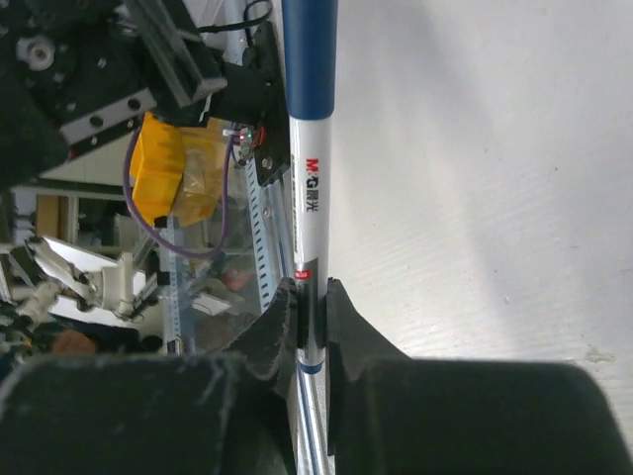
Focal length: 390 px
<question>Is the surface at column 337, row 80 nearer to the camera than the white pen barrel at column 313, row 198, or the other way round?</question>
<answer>The white pen barrel at column 313, row 198 is the nearer one.</answer>
